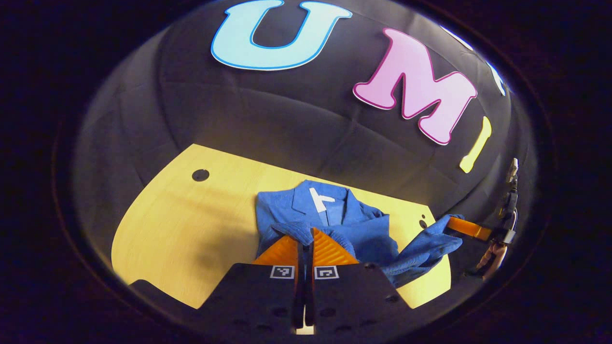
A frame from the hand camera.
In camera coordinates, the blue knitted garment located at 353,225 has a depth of 367 mm.
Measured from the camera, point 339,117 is 361 mm away.
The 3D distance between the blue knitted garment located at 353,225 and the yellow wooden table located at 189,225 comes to 407 mm.
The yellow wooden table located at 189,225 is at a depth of 259 mm.
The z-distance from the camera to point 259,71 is 276 mm.
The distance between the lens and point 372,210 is 422 mm.
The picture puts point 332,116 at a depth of 359 mm.
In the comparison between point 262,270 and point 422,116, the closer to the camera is point 262,270.
